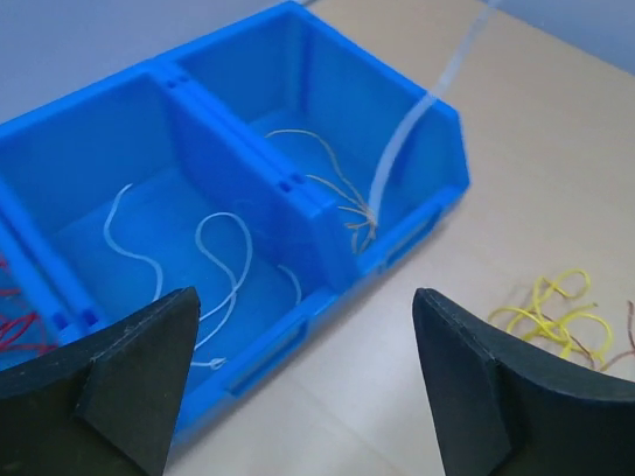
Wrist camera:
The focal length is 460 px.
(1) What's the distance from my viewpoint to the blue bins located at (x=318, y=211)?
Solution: Maybe 29.7cm.
